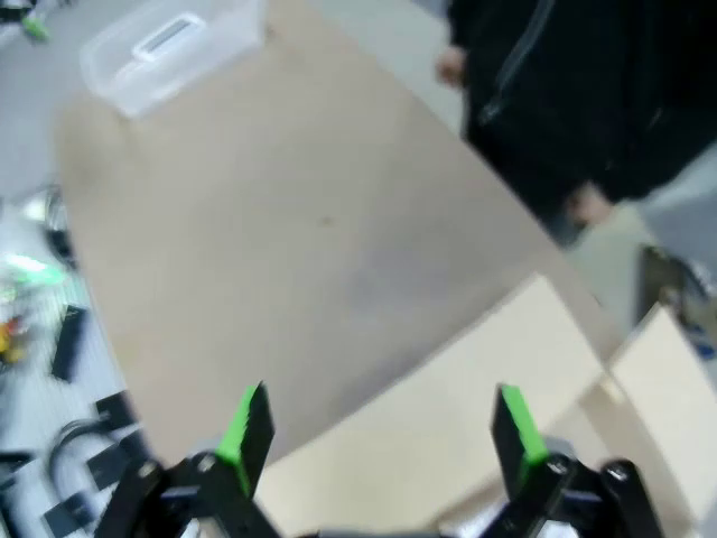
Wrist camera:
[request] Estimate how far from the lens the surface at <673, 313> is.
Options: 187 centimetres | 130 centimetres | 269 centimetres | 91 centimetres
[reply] 130 centimetres
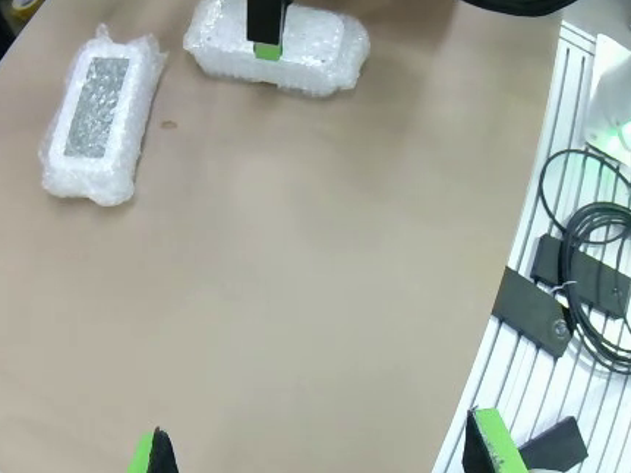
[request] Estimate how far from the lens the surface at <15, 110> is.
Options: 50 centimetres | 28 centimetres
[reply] 50 centimetres
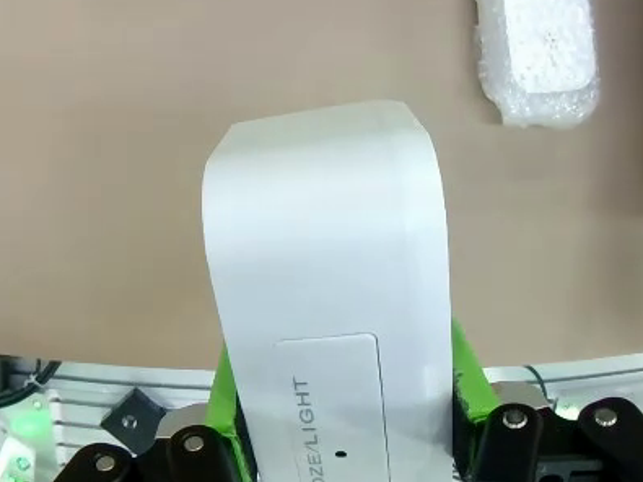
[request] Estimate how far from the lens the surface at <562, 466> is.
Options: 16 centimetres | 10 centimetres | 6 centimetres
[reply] 10 centimetres
